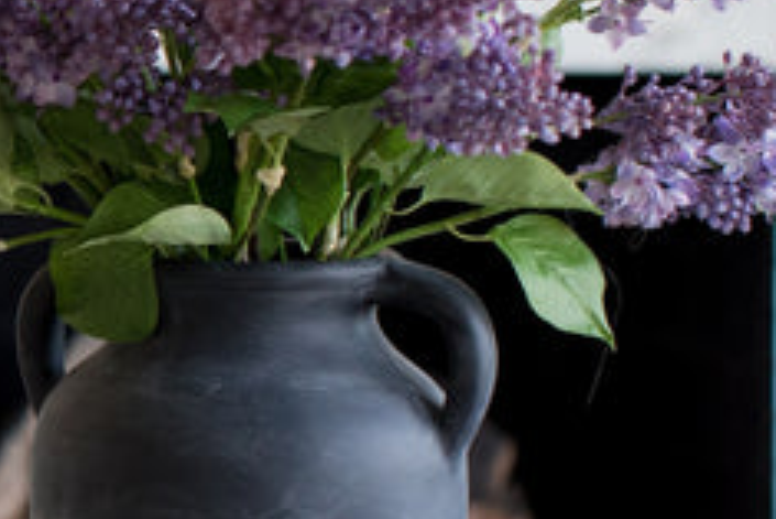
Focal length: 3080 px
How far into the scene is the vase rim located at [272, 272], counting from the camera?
1.51 m

